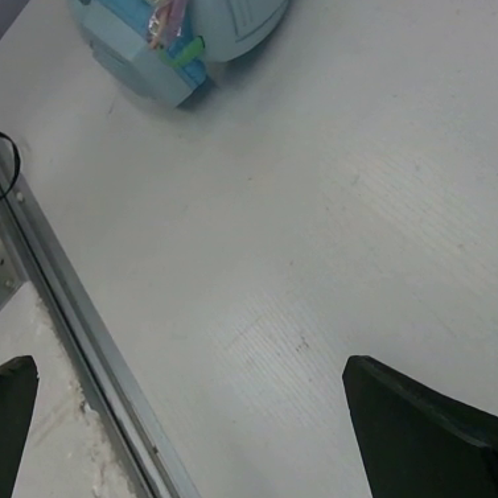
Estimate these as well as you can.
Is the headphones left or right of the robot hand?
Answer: Right.
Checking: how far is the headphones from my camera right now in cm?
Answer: Approx. 34.7 cm.
